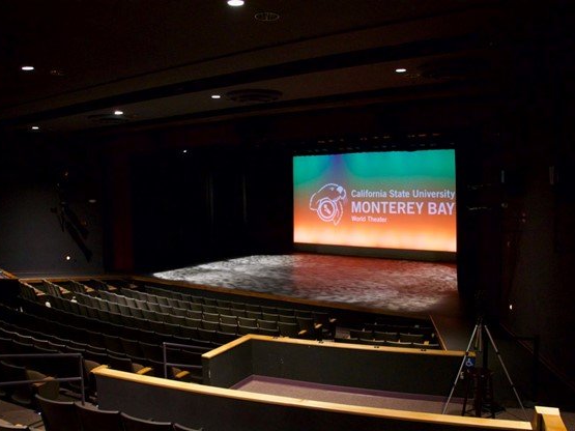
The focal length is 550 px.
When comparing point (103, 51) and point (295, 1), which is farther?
point (103, 51)

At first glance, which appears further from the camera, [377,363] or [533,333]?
[533,333]

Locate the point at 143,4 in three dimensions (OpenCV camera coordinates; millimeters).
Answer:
(-1269, -1858, 4828)

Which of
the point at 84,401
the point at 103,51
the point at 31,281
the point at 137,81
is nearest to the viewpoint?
the point at 84,401

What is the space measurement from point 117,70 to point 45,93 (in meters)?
2.34

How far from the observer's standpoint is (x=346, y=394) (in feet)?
16.3

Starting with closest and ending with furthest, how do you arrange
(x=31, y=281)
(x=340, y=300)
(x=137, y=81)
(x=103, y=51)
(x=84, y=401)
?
(x=84, y=401)
(x=103, y=51)
(x=137, y=81)
(x=340, y=300)
(x=31, y=281)

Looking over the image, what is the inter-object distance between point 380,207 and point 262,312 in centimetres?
690

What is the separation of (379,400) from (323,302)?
5.94 m

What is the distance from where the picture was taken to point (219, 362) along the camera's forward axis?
15.8 ft

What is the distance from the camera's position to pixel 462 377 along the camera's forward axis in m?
4.67

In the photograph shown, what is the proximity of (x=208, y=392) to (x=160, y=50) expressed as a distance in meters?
4.29

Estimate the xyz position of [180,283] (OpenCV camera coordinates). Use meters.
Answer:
(-2.64, 1.68, 13.53)

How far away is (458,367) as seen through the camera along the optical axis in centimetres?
480

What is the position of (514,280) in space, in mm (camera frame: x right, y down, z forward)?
(3515, 1003, 8431)

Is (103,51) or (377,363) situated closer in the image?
(377,363)

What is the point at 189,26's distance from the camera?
553 centimetres

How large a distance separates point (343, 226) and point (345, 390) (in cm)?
1143

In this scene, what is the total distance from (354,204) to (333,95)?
22.0ft

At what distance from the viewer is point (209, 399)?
143 inches

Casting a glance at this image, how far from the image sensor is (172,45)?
20.4 feet

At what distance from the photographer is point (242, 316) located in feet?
30.0

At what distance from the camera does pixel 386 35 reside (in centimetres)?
605
